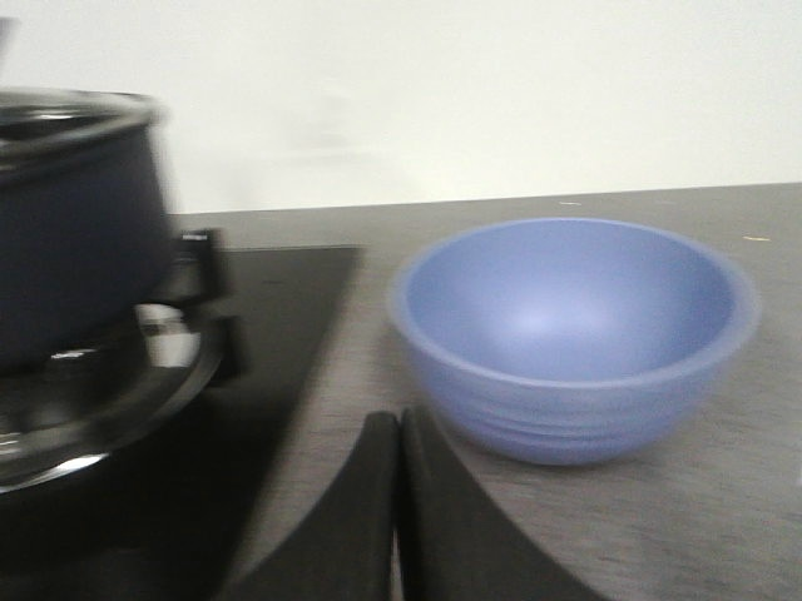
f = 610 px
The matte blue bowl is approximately 123 mm in width.
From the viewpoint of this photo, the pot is 263 mm away.
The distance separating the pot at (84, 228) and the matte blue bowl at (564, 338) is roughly 243 mm.
